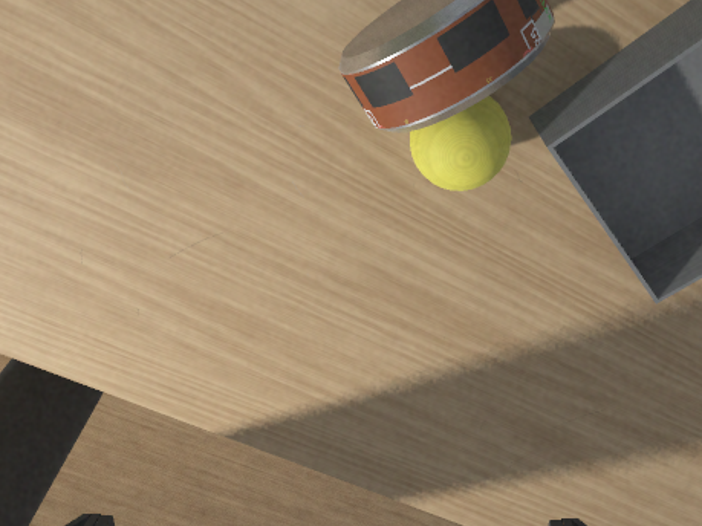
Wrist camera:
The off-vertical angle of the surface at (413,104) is 63°.
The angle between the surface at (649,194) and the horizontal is 0°.
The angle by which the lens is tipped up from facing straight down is 31°.
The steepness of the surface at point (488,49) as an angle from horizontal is 18°.
